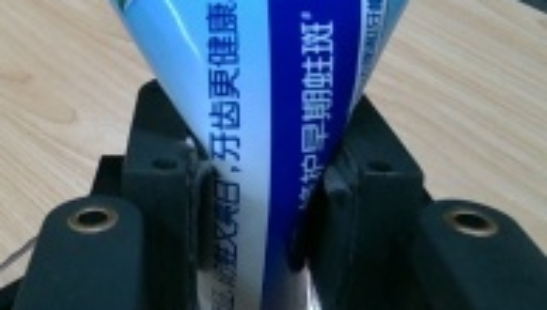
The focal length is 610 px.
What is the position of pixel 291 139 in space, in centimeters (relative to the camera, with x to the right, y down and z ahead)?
(0.2, -0.2, 8.4)

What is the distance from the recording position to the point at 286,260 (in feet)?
0.301

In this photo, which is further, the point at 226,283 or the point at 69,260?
the point at 226,283

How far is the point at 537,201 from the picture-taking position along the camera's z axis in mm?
310

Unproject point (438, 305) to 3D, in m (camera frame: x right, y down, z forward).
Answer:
(0.018, 0.016, 0.071)

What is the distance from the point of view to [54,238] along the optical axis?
0.224ft

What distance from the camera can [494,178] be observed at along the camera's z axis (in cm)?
31.6

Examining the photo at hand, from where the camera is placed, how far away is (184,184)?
7.8 centimetres

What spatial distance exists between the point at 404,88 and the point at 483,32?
68mm

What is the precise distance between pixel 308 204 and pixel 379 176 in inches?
0.55

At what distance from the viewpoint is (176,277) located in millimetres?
82

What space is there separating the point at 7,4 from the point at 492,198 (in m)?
0.299

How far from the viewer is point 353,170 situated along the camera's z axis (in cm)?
8.1

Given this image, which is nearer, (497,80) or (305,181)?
(305,181)

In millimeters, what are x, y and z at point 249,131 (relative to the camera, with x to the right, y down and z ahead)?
(-3, -3, 83)

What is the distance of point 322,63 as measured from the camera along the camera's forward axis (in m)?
0.080

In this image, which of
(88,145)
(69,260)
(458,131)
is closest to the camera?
(69,260)

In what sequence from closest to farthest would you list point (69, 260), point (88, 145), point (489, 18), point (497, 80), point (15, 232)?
point (69, 260)
point (15, 232)
point (88, 145)
point (497, 80)
point (489, 18)

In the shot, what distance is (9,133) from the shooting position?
31.0cm

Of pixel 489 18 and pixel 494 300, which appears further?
pixel 489 18

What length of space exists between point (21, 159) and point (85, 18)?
105mm

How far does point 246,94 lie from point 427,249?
0.029m
